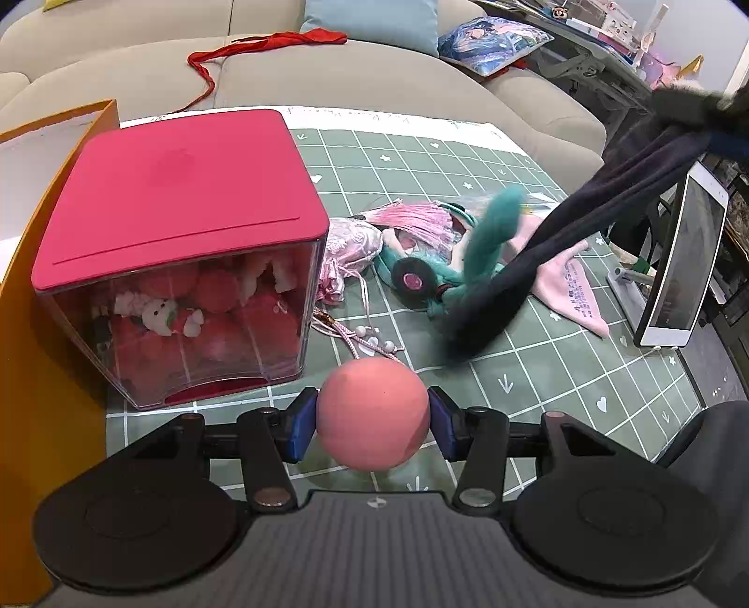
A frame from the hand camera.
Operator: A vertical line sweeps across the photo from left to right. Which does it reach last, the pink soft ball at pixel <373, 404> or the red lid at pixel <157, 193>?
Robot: the pink soft ball
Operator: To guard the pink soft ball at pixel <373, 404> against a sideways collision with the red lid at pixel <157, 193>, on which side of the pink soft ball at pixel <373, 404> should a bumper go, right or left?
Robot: left
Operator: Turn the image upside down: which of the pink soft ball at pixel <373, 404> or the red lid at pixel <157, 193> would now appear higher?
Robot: the pink soft ball
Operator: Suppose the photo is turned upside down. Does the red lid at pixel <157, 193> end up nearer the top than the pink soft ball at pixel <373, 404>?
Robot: no
